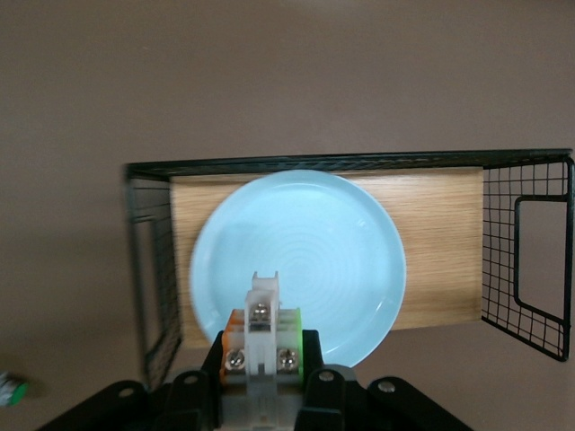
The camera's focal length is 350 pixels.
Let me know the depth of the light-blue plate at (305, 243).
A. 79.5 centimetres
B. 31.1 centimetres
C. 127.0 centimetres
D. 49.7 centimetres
B. 31.1 centimetres

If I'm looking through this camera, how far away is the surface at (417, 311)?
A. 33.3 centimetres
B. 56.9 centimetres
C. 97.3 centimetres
A. 33.3 centimetres

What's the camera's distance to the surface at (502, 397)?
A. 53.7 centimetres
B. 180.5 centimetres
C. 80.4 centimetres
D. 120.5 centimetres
A. 53.7 centimetres

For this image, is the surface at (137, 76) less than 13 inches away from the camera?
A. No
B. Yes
A. No

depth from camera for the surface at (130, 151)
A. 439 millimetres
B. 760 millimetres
A. 439 millimetres

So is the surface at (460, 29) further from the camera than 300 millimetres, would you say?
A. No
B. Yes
B. Yes

